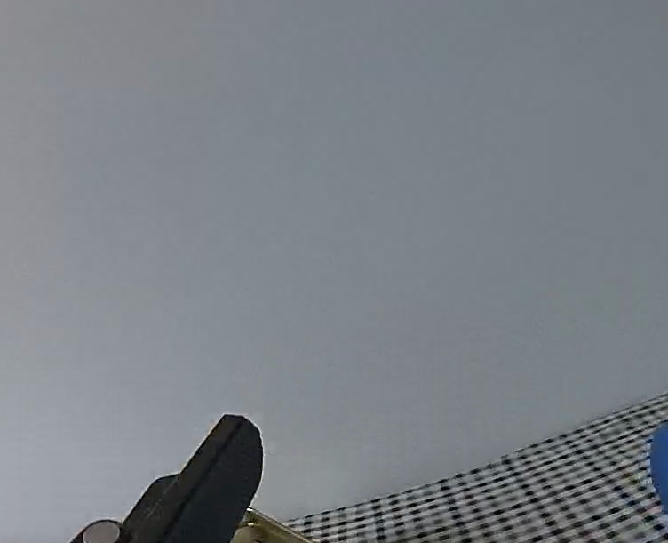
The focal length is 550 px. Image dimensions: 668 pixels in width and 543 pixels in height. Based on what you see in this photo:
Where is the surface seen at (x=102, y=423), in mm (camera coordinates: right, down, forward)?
(-215, 134, 467)

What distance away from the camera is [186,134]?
18.38 inches

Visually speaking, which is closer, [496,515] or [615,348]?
[496,515]

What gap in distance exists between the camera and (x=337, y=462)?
18.76 inches

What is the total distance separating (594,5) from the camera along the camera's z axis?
487mm

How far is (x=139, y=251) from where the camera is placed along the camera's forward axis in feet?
1.532

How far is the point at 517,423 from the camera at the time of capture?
0.487 m

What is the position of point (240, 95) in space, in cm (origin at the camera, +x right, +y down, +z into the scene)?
(-8.6, -15.0, 46.9)

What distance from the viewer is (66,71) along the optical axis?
18.03 inches

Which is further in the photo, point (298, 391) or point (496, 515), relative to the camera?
point (298, 391)

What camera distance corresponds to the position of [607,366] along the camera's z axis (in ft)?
1.620

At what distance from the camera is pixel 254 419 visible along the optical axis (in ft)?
1.554

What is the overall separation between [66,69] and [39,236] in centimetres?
15.2

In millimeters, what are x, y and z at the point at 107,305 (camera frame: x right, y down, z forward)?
(-201, 29, 466)

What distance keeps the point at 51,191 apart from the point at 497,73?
422mm

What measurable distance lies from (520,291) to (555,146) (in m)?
0.142

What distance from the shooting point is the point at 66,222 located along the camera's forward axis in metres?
0.462

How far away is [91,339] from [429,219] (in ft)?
1.046

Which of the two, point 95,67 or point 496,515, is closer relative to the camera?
point 496,515

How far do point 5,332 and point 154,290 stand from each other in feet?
0.528

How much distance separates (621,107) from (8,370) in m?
0.648
